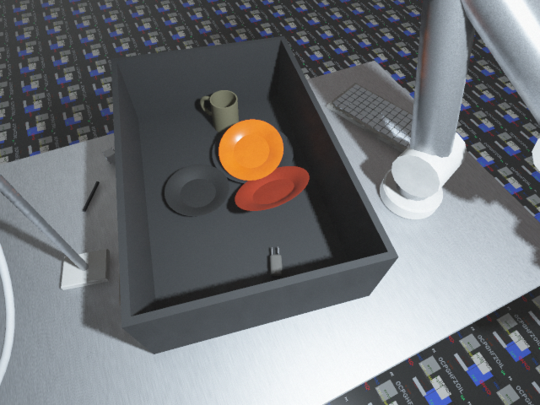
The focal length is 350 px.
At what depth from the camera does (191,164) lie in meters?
0.832

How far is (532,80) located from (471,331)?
1.325 meters

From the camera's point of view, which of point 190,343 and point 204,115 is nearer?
point 190,343

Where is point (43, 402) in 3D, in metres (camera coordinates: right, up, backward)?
(-0.358, -0.316, -0.557)

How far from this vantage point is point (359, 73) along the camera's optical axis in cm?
105.0

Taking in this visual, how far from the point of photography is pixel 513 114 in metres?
2.249

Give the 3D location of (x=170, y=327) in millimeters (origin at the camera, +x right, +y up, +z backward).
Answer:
(-144, -182, -512)

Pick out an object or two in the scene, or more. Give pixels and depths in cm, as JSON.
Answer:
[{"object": "keyboard", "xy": [375, 116], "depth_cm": 92.4}, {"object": "plug", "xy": [276, 265], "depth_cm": 67.7}, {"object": "plate", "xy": [197, 190], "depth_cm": 78.6}]

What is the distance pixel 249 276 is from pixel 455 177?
0.542 meters

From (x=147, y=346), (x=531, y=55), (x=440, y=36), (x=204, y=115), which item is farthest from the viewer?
(x=204, y=115)

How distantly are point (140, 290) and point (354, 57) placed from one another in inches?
96.71

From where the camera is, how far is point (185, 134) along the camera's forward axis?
88.7 centimetres

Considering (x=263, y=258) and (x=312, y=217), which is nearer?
(x=263, y=258)

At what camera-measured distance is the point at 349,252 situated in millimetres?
688

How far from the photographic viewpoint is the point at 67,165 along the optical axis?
0.826 metres

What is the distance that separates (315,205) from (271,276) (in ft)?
0.645

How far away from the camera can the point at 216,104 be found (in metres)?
0.881

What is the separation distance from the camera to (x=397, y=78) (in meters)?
2.427
